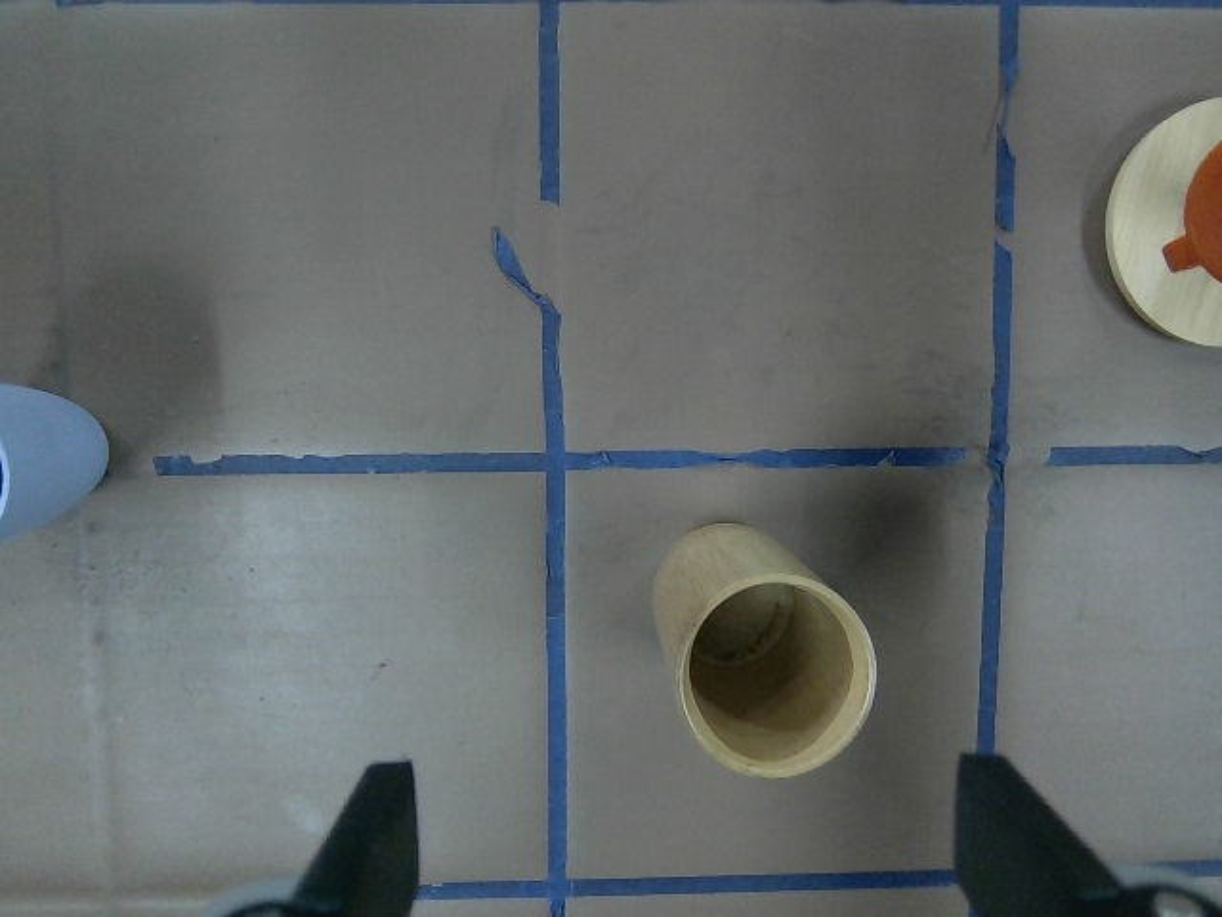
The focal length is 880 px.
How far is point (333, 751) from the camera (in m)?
0.477
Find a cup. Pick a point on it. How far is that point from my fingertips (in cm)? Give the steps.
Where the fingertips would meet: at (681, 784), depth ~ 16.0 cm
Cup: at (770, 654), depth ~ 45.9 cm
Ahead = object depth - fingertip depth = 45.9 - 16.0 = 29.9 cm
Right of the fingertips ~ 6.6 cm
Down from the fingertips ~ 4.5 cm
Distance = sqrt(ahead**2 + right**2 + down**2) = sqrt(29.9**2 + 6.6**2 + 4.5**2) = 30.9 cm
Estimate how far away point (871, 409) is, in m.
0.467
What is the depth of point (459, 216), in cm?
45.2
